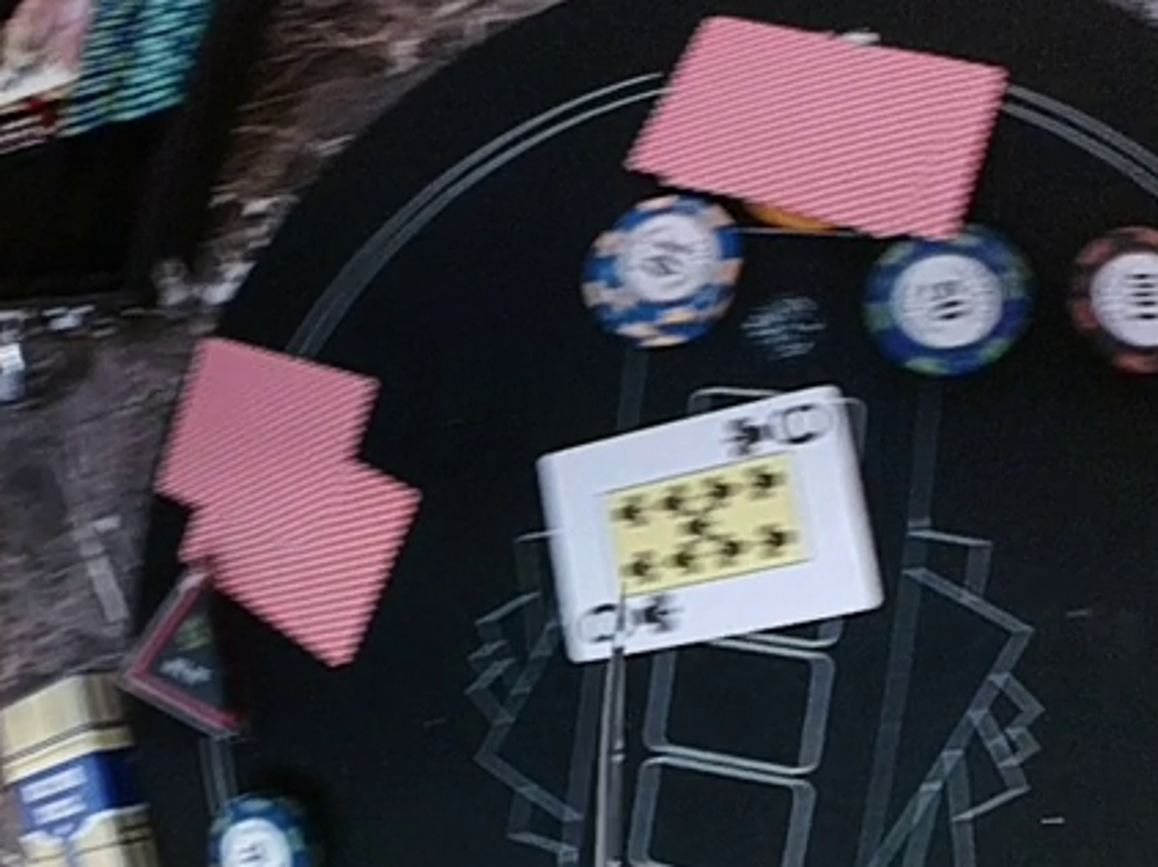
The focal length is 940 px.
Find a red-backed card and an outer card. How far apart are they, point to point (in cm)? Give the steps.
Red-backed card: pixel (841, 133), depth ~ 24.8 cm
Outer card: pixel (712, 525), depth ~ 26.3 cm
Offset across the image ~ 12.1 cm
Depth offset = 26.3 - 24.8 = 1.5 cm
Distance = sqrt(offset across the image**2 + depth offset**2) = sqrt(12.1**2 + 1.5**2) = 12.2 cm
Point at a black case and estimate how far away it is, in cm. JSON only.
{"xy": [58, 223], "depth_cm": 36.7}
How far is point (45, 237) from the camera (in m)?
0.370
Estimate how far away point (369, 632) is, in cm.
30.3
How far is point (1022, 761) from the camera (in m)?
0.228
